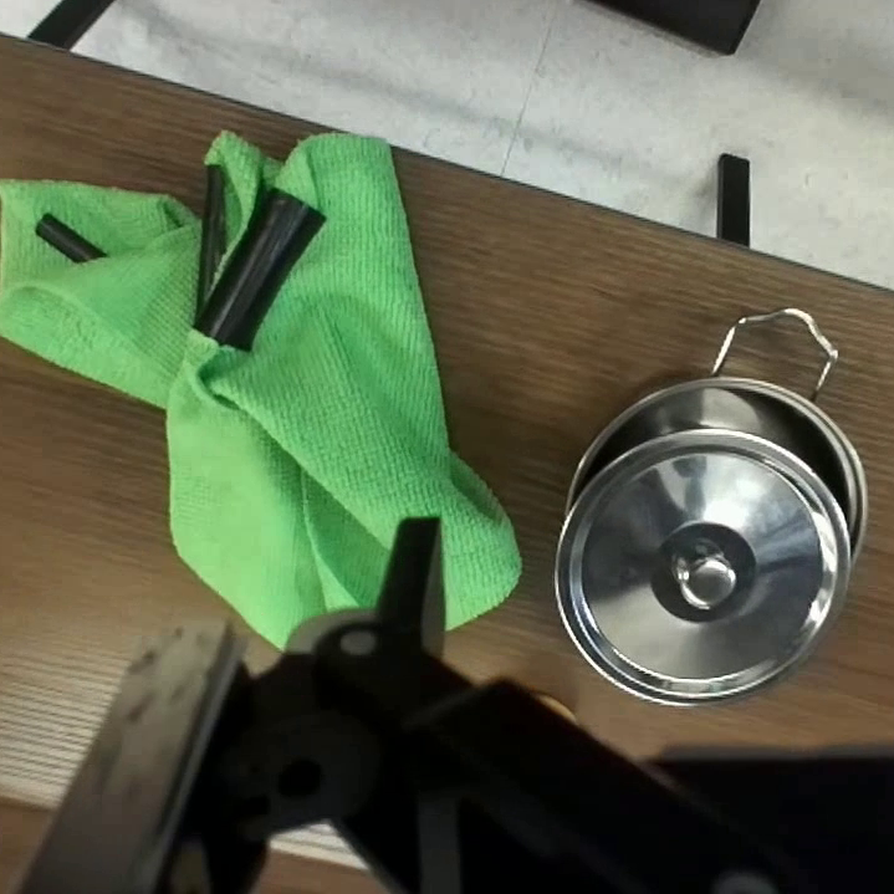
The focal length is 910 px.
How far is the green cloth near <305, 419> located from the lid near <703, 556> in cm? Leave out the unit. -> 13.5
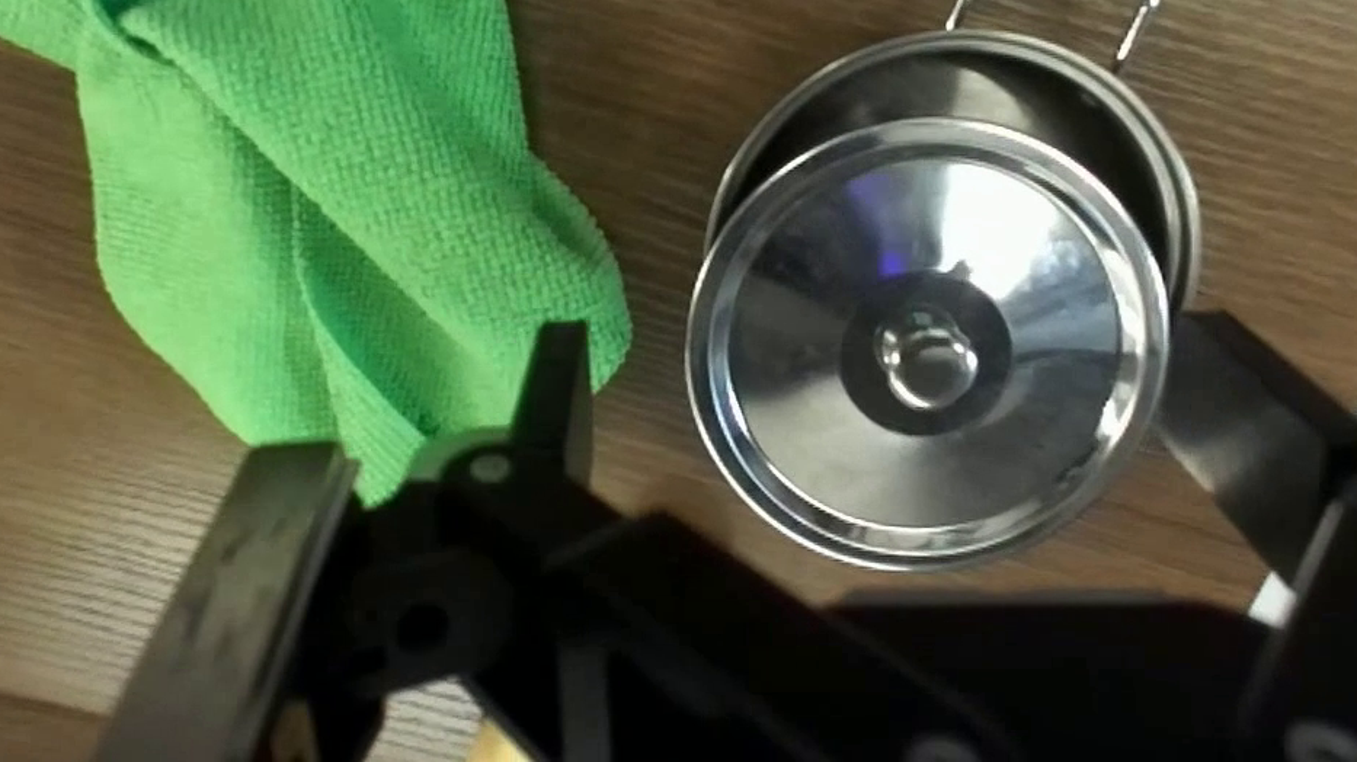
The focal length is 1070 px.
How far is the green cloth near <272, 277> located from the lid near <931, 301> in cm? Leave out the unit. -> 14.0
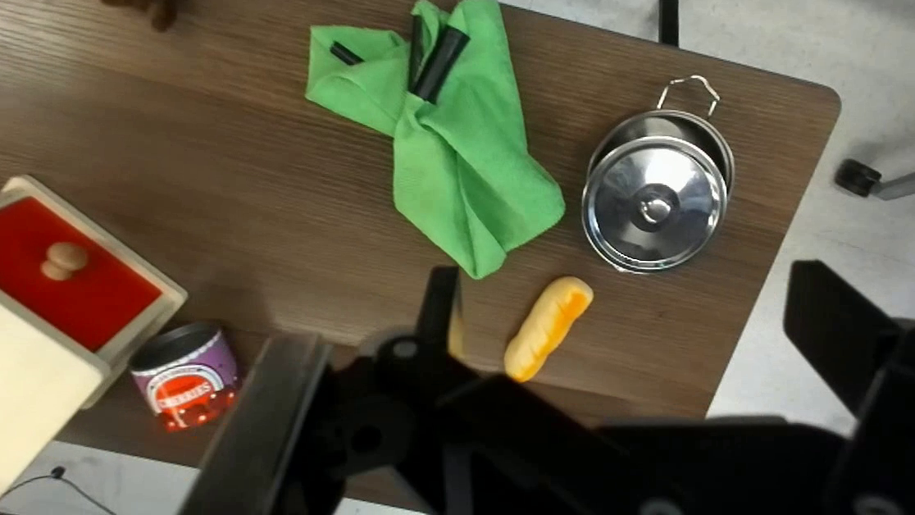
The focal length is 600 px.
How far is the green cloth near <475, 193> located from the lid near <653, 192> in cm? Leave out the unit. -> 12.3
